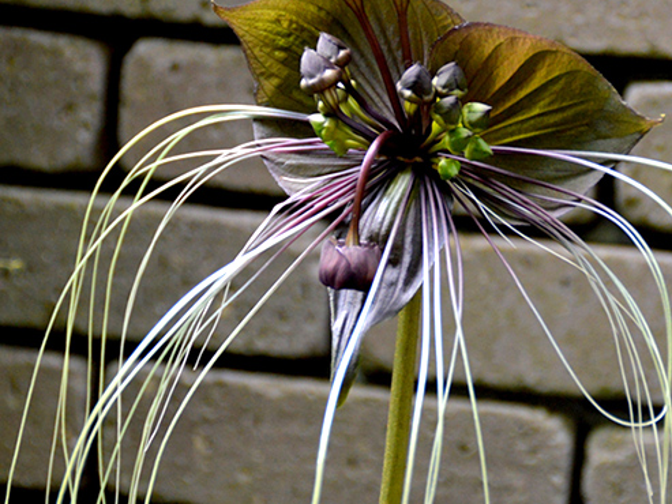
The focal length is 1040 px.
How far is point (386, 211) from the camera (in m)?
0.448
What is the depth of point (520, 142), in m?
0.475
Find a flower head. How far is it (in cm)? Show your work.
Pixel: (417, 115)
Endpoints: (221, 12), (577, 196)
Apparent span = √((577 − 221)² + (196 − 12)²) = 401 px
True span ≈ 17.7 cm
Depth = focal length × true span / apparent span = 1040 × 17.7 / 401 = 45.9 cm
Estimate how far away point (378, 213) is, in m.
0.450
